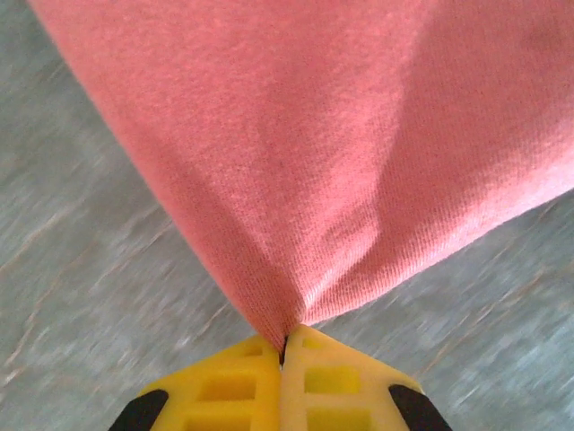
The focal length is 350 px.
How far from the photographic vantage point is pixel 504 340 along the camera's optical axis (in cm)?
10.5

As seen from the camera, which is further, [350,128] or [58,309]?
[58,309]

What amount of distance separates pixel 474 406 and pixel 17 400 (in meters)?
0.15

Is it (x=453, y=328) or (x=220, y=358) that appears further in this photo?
(x=453, y=328)

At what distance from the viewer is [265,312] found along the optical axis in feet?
0.30

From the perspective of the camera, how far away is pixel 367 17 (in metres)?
0.08

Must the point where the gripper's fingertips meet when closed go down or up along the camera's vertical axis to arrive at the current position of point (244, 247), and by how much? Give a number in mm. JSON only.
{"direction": "up", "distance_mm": 27}

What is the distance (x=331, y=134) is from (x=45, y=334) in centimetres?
10.5

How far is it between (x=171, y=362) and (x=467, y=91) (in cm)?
11.3

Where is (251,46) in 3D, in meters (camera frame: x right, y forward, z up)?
(-0.007, 0.082, 0.040)

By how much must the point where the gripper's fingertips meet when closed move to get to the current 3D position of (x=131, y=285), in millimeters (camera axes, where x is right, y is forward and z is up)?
(-46, 10, 14)

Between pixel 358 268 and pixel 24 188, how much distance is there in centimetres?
9.2

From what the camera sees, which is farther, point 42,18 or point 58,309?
point 58,309

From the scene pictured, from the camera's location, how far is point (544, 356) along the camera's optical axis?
0.349ft

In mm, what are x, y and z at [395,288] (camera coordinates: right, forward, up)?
(32, 101, -21)

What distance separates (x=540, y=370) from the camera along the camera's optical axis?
0.11 m

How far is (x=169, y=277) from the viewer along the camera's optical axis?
0.10 metres

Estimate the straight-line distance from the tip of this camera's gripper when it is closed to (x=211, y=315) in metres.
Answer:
0.03

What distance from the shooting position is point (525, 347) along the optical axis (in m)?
0.10

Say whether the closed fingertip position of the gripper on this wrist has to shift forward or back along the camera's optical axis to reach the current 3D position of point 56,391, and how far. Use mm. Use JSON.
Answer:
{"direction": "forward", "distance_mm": 21}

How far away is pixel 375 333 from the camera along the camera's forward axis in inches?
4.15

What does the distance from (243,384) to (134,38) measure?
81 millimetres

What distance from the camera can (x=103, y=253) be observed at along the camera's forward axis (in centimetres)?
10.0

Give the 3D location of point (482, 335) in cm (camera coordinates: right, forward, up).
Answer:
(6.0, 10.5, -3.6)
